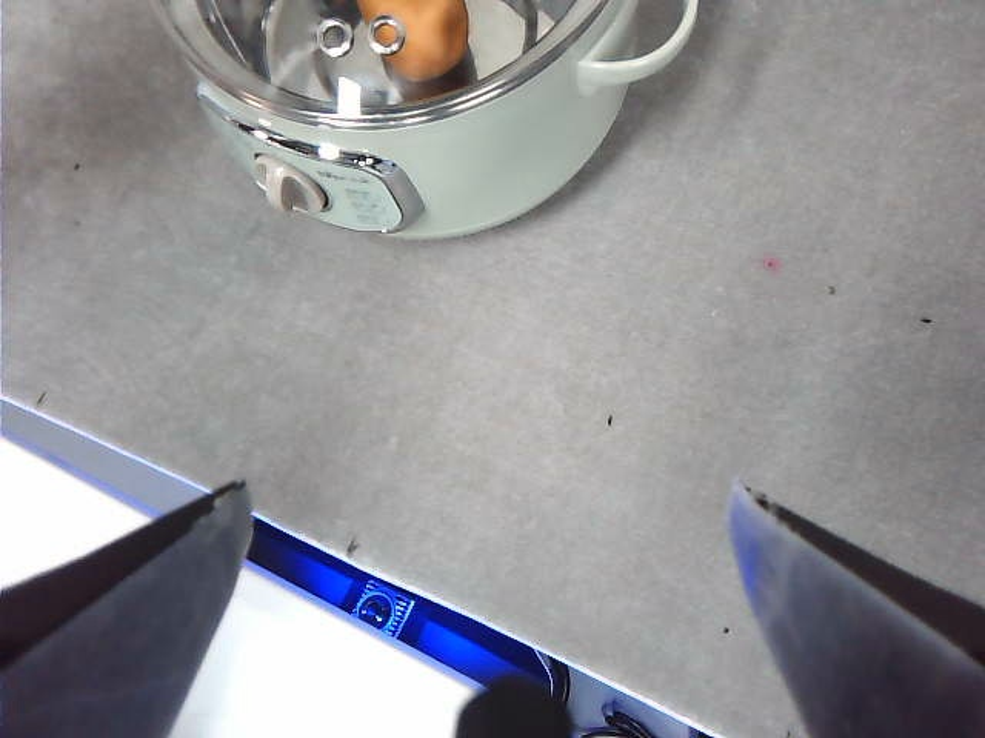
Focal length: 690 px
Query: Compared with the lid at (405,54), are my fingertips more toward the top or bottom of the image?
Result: The fingertips are nearer the bottom of the image than the lid at (405,54).
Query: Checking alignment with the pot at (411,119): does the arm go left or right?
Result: For the pot at (411,119), it's left.
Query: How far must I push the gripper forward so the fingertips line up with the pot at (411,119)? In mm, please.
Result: 202 millimeters or so.
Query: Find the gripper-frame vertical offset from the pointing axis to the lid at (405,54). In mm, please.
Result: Go 93 millimeters up.
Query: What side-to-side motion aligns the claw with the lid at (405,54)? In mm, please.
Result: For the lid at (405,54): 51 millimeters left.
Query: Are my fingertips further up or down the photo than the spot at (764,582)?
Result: In the photo, the fingertips appear further up.
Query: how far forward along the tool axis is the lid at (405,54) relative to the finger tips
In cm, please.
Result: 28.2 centimeters more.
